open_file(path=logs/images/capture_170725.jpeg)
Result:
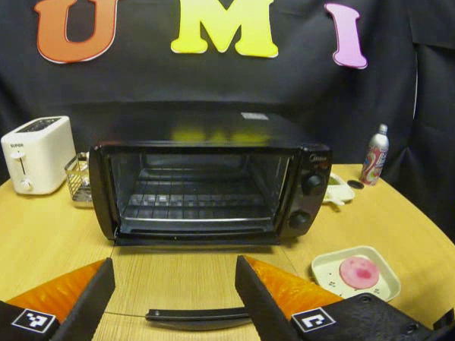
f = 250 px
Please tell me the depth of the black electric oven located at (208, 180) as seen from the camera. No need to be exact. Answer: Maybe 0.52 m.
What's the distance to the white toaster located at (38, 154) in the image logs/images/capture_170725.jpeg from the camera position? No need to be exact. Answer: Maybe 0.40 m.
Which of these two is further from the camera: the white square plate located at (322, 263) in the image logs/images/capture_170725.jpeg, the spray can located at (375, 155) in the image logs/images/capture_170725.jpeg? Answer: That would be the spray can.
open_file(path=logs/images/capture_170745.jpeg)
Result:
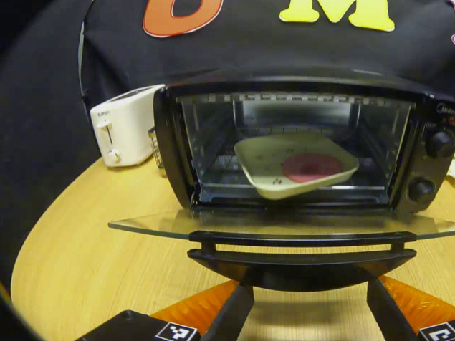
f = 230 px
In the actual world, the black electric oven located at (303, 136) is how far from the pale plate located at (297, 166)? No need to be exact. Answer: The distance is about 0.09 m.
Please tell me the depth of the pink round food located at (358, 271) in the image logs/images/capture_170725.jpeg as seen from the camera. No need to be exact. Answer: That's 0.34 m.
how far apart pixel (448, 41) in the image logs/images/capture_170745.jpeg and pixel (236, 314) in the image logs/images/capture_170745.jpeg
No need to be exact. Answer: It comes to 0.92 m.
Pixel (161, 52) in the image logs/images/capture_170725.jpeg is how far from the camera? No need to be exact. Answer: 0.64 m, roughly.
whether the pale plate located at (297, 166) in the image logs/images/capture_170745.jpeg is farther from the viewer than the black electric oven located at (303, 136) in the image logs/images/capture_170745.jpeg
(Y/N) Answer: N
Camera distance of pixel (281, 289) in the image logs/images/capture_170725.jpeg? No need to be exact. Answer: The camera is 0.11 m from pixel (281, 289) in the image logs/images/capture_170725.jpeg.
